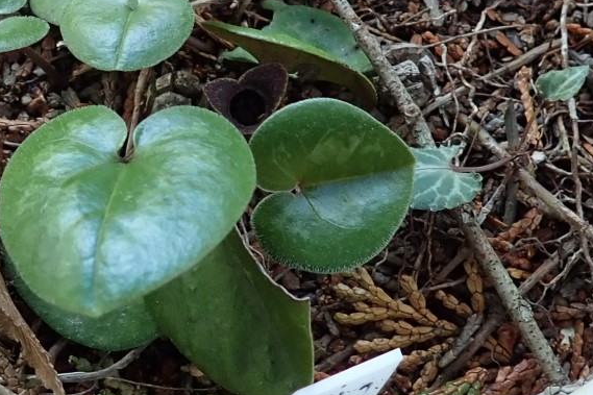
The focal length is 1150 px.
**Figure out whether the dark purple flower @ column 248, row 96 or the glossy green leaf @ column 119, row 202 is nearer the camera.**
the glossy green leaf

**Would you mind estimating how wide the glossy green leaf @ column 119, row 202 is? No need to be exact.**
about 6 centimeters

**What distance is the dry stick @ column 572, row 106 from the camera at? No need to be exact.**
about 33 centimeters

